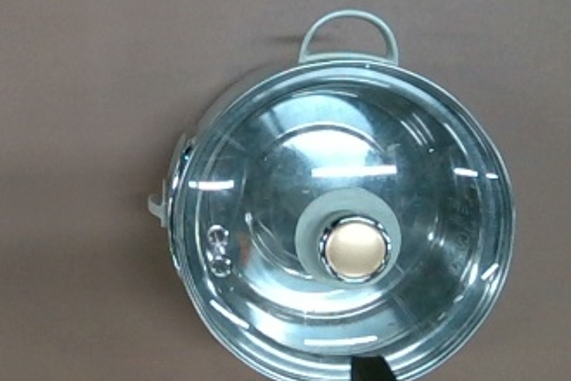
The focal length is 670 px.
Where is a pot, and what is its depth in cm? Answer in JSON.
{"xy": [341, 236], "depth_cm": 41.8}
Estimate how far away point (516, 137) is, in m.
0.593
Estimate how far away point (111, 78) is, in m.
0.606
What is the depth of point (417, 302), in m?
0.515
